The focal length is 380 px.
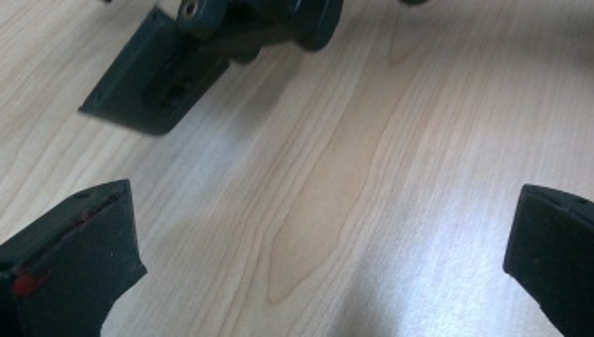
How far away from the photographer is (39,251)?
0.06 meters

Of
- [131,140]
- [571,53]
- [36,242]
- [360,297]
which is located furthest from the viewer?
[571,53]

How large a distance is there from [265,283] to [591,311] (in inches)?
3.76

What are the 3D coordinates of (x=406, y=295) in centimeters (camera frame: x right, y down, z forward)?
(4.0, 4.7, 13.9)

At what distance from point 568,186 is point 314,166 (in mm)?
110

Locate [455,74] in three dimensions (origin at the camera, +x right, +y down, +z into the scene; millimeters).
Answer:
(78, -46, 193)

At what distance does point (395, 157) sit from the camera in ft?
0.55

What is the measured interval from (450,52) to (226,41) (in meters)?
0.14

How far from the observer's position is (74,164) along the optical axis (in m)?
0.16

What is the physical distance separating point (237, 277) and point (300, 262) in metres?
0.02

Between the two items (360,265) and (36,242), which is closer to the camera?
(36,242)

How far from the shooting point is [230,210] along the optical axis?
5.94 inches

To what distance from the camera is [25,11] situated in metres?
0.20

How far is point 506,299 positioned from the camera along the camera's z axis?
5.56 inches

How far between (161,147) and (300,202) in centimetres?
6.4

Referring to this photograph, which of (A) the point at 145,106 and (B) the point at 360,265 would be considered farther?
(B) the point at 360,265

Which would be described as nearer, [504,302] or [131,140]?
[504,302]

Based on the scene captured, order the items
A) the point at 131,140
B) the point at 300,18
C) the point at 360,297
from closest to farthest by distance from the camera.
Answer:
the point at 300,18, the point at 360,297, the point at 131,140

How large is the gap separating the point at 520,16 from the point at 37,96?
0.25m

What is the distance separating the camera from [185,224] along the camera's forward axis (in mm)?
147

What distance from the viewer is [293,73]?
0.614ft

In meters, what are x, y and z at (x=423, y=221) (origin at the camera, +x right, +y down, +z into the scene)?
(0.051, 0.021, 0.154)

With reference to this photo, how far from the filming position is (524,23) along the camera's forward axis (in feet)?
0.70
